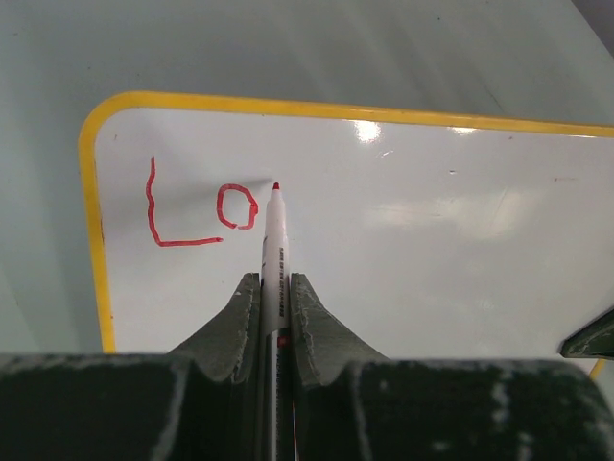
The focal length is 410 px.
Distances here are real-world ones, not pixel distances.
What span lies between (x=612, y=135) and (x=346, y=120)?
143mm

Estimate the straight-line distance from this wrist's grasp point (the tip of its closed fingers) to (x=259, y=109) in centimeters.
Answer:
7.5

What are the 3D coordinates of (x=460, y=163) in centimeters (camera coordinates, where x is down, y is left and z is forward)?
(-3.3, -7.5, 20.7)

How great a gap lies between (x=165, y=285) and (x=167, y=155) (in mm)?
71

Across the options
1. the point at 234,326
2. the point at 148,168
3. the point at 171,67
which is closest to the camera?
the point at 234,326

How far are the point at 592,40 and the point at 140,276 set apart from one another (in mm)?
718

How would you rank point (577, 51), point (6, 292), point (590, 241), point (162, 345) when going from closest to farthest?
point (162, 345)
point (590, 241)
point (6, 292)
point (577, 51)

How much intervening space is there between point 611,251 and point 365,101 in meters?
0.286

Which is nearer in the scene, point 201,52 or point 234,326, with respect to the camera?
point 234,326

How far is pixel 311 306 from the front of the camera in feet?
0.354

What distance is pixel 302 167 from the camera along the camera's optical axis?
190 millimetres

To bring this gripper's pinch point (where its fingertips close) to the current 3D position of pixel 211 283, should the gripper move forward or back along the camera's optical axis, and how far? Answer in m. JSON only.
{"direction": "forward", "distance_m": 0.064}

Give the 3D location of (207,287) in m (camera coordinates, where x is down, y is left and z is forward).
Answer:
(0.030, 0.052, 0.214)

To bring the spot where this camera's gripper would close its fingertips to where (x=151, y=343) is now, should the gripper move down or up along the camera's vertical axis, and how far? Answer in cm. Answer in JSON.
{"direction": "down", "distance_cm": 4.3}

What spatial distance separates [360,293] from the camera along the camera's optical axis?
238mm

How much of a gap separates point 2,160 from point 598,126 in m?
0.424

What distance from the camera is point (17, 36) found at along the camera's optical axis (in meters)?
0.369

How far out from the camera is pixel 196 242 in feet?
0.654

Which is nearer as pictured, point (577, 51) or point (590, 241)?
point (590, 241)

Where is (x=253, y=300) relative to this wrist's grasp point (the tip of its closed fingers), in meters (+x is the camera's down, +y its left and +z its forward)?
(0.000, 0.004, -0.036)

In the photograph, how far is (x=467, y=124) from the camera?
197 millimetres

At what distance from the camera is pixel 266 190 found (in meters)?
0.193

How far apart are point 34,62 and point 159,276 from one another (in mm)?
302

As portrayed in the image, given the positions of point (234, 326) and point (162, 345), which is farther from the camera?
point (162, 345)

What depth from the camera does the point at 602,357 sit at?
0.308m

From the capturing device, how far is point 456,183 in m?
0.213

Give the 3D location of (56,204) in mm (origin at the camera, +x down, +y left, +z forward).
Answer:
(-23, 215, 340)
